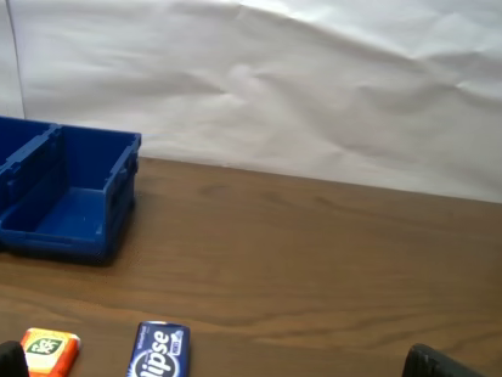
**Lateral offset direction of the orange box near (49, 372) relative to the TCP: left or right?
Options: right | left**
left

**How far from the camera would you say the orange box near (49, 372) is?
Options: 54.3 cm | 30.4 cm | 17.0 cm | 9.5 cm**
9.5 cm

